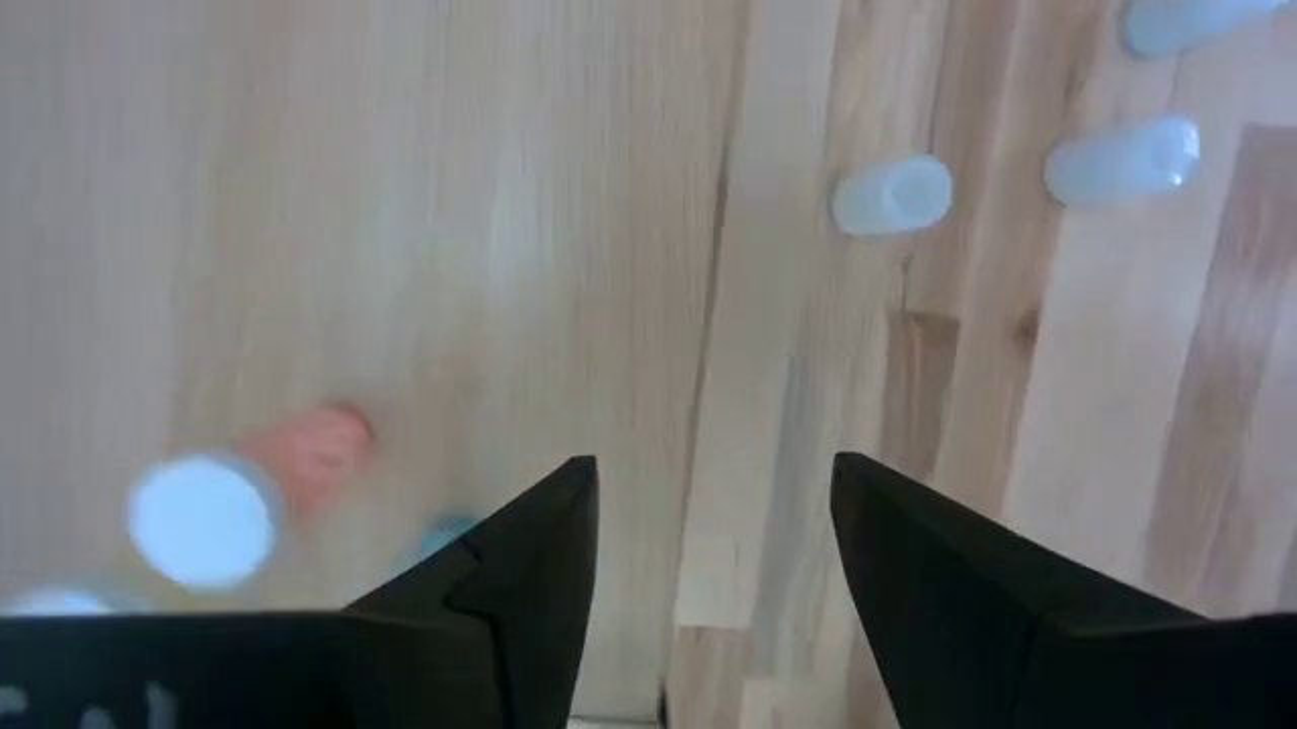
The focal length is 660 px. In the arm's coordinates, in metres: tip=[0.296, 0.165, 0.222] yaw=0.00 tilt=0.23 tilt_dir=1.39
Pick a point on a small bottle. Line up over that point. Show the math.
Small bottle: at (217, 499)
Going straight down, the gripper lands at: (678, 404)
Offset right in the picture ≈ -0.094 m
Offset up in the picture ≈ -0.007 m
Picture right, in the arm's axes = (cos(yaw), sin(yaw)) = (cos(0.00), sin(0.00)) = (1.000, 0.000)
Picture up, in the arm's axes = (-sin(yaw), cos(yaw)) = (0.000, 1.000)
Move = offset right × picture right + offset up × picture up = -0.094 × (1.000, 0.000) + (-0.007) × (0.000, 1.000) = (-0.094, -0.007) m
New position = tip + move = (0.296, 0.165) + (-0.094, -0.007) = (0.202, 0.158) m
Distance to move = √((-0.094)² + (-0.007)²) = 0.094 m
Lined up before the move (within 0.02 m)? 0.094 ≥ 0.02, so no
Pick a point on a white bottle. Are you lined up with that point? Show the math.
White bottle: at (1137, 160)
Going straight down, the gripper lands at: (678, 404)
Offset right in the picture ≈ 0.202 m
Offset up in the picture ≈ 0.087 m
Picture right, in the arm's axes = (cos(yaw), sin(yaw)) = (cos(0.00), sin(0.00)) = (1.000, 0.000)
Picture up, in the arm's axes = (-sin(yaw), cos(yaw)) = (0.000, 1.000)
Move = offset right × picture right + offset up × picture up = 0.202 × (1.000, 0.000) + 0.087 × (0.000, 1.000) = (0.202, 0.087) m
New position = tip + move = (0.296, 0.165) + (0.202, 0.087) = (0.498, 0.252) m
Distance to move = √(0.202² + 0.087²) = 0.220 m
Lined up (within 0.02 m)? 0.220 ≥ 0.02, so no
